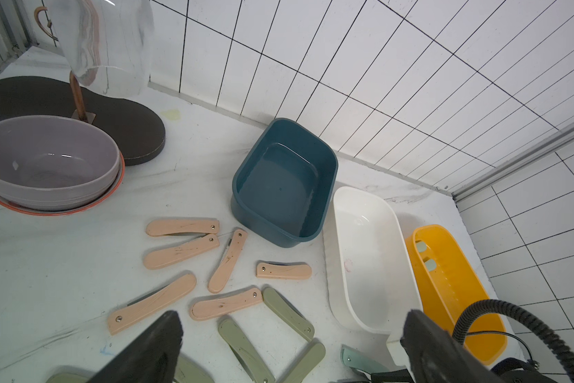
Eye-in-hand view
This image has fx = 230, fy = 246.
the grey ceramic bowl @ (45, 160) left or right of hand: Left
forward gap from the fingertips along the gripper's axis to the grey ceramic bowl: 20.0 centimeters
